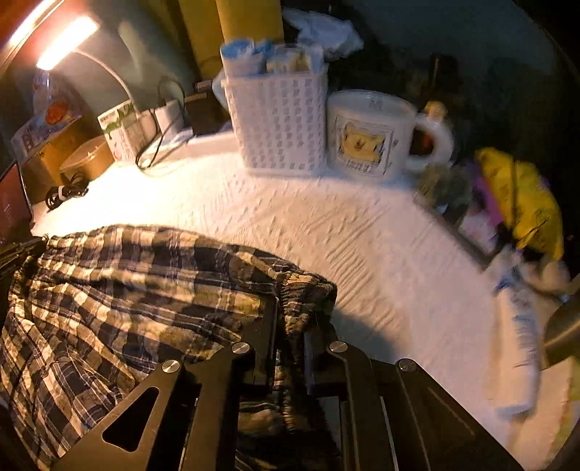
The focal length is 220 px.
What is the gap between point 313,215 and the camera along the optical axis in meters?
0.199

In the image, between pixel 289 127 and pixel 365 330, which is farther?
pixel 289 127

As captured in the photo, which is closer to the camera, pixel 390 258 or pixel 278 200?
pixel 390 258

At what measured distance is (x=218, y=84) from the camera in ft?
0.596

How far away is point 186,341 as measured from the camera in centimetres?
12.1

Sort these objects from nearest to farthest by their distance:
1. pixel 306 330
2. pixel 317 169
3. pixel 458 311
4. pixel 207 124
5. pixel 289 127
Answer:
pixel 306 330 → pixel 458 311 → pixel 289 127 → pixel 317 169 → pixel 207 124

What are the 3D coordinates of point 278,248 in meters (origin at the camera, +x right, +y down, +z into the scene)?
(-0.007, 0.002, 0.183)

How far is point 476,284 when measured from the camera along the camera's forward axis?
132 millimetres

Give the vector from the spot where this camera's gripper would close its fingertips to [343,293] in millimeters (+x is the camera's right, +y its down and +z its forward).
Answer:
(38, -4, 21)

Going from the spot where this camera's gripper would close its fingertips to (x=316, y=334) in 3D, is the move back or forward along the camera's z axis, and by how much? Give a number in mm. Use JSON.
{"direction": "back", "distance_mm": 43}

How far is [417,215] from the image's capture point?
185 mm

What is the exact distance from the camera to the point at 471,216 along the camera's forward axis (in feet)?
0.544

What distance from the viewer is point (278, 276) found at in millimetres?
127

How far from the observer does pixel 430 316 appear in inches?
5.02

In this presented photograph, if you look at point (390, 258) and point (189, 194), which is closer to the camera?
point (390, 258)

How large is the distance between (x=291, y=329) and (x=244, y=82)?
20.2 centimetres

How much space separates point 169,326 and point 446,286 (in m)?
0.204

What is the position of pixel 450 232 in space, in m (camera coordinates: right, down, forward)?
(0.151, -0.014, 0.166)

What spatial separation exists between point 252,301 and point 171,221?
147 millimetres

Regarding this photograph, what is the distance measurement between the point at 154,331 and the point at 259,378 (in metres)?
0.103

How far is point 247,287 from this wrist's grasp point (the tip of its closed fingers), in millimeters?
30

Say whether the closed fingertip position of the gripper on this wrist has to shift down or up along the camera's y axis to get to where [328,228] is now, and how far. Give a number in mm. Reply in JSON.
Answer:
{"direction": "up", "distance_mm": 52}

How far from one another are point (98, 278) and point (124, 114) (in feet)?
0.939

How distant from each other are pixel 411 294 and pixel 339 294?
0.177 ft

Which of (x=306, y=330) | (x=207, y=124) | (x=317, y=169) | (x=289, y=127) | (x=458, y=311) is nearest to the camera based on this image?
(x=306, y=330)

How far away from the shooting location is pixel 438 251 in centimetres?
15.8

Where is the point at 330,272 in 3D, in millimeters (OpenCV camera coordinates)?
(32, 19, 161)
